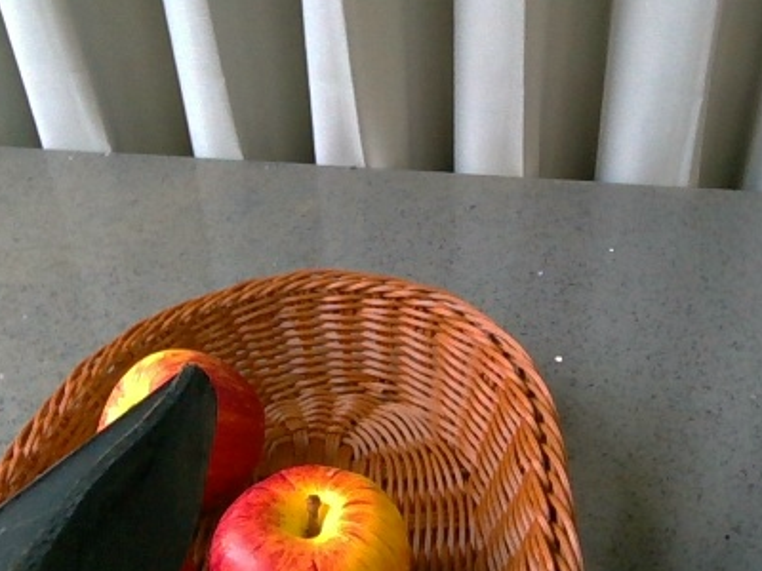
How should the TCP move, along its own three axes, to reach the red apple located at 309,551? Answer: left 55 mm, down 156 mm and forward 94 mm
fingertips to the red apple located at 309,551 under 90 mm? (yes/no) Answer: no
